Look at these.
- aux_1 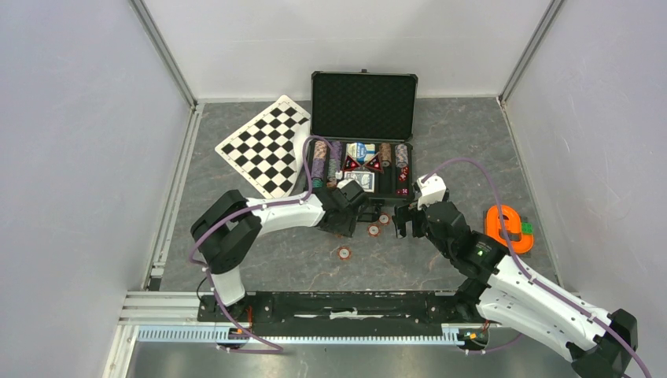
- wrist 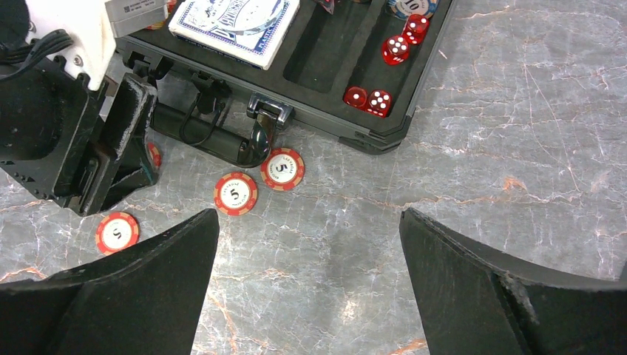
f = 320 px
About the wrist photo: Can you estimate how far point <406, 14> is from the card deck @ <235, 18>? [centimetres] About 14.5 cm.
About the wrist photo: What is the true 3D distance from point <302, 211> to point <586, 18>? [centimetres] About 33.8 cm.
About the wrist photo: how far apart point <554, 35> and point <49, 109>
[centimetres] About 42.2 cm.
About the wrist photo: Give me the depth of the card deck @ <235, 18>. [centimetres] About 25.7 cm.
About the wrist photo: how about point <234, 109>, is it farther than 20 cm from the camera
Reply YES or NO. YES.
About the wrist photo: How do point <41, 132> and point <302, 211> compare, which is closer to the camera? Point <41, 132>.
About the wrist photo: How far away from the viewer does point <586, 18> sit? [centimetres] About 31.3 cm.
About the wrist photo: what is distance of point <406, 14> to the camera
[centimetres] About 27.5 cm.
